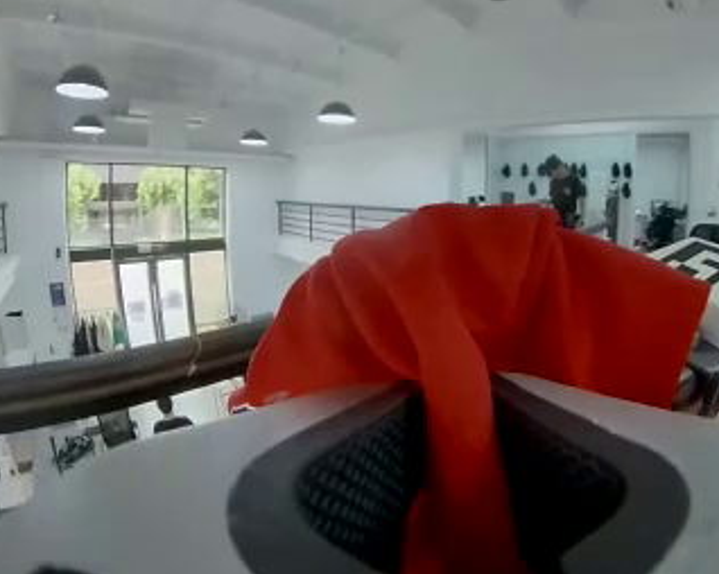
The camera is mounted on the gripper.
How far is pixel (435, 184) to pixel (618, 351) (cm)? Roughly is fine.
541
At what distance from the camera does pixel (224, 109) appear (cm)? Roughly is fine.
605
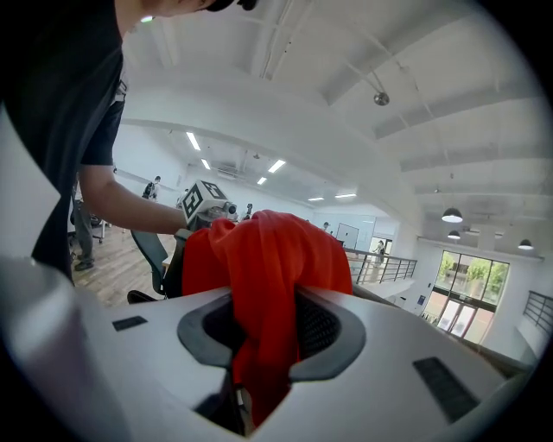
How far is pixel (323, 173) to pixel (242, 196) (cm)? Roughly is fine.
383
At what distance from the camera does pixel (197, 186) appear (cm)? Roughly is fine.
22
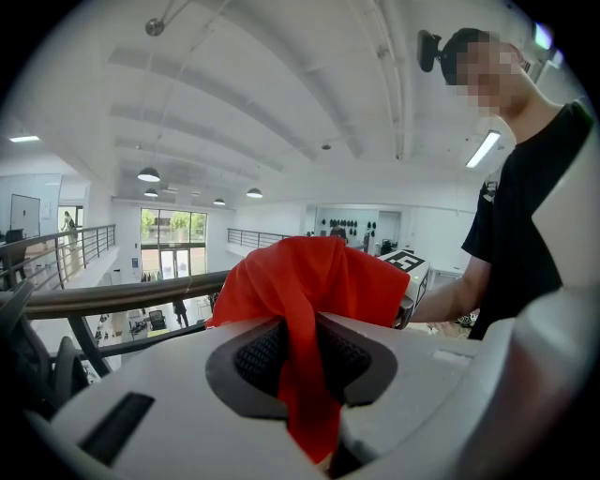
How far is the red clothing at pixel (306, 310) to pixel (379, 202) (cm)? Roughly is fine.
437
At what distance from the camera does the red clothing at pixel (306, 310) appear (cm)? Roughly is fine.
11
